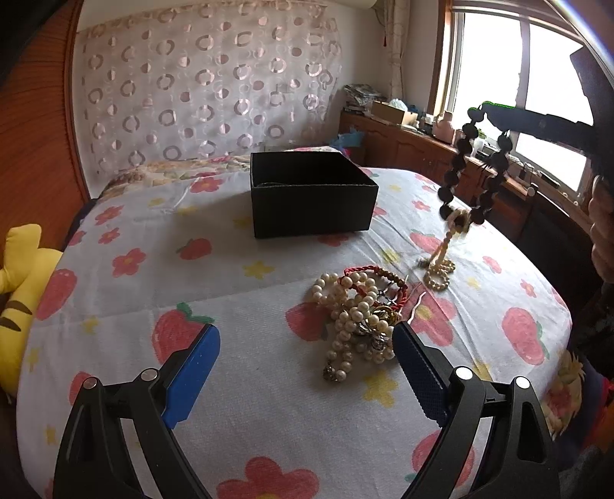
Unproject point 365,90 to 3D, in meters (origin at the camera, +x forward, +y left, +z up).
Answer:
(1.751, -0.561, 1.607)

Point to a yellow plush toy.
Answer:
[19,303]

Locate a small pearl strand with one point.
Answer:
(439, 272)

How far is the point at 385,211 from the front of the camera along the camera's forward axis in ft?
1.02

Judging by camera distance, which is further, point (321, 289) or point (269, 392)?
point (321, 289)

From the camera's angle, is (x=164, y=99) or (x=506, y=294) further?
(x=164, y=99)

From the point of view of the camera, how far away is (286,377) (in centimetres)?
13.3

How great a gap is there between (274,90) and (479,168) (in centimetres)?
167.1

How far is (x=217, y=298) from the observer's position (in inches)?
6.89

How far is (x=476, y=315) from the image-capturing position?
0.18m

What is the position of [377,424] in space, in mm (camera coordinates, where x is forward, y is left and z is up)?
(112, -42, -97)

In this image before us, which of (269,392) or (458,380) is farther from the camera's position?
(269,392)

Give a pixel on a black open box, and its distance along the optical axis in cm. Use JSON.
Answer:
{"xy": [313, 194], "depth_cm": 21.4}

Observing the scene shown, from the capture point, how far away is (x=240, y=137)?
1789 millimetres

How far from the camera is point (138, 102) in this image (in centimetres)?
117.5

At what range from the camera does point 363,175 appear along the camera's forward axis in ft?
0.82

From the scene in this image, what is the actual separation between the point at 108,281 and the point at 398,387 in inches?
10.42

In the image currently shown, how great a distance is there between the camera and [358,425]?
112 mm

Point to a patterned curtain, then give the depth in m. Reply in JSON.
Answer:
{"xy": [207, 88], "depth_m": 1.381}

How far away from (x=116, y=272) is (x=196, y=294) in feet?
0.34

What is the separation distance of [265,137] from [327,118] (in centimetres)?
61.4

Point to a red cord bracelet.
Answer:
(402, 297)
